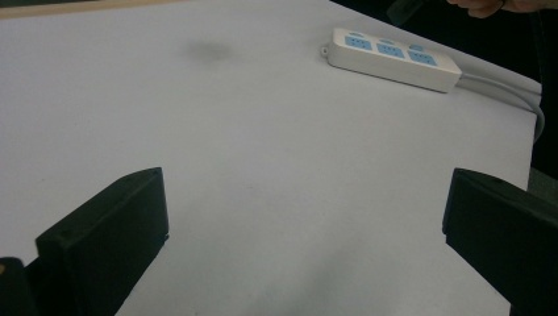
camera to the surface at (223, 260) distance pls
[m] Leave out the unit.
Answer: 0.159
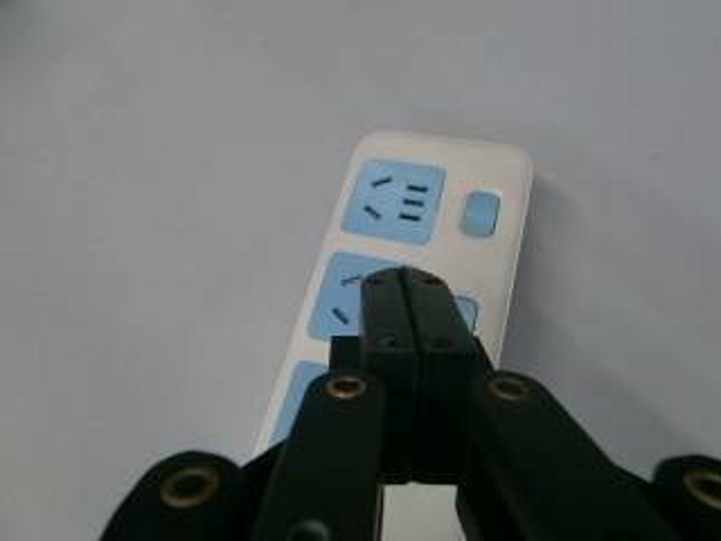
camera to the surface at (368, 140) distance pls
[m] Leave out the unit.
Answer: 0.200
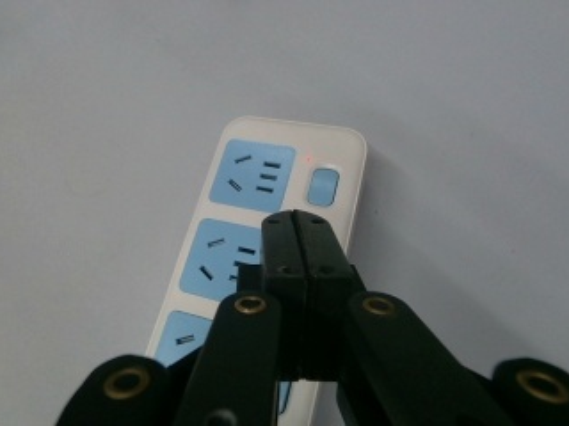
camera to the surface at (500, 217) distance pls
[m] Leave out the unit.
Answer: 0.186
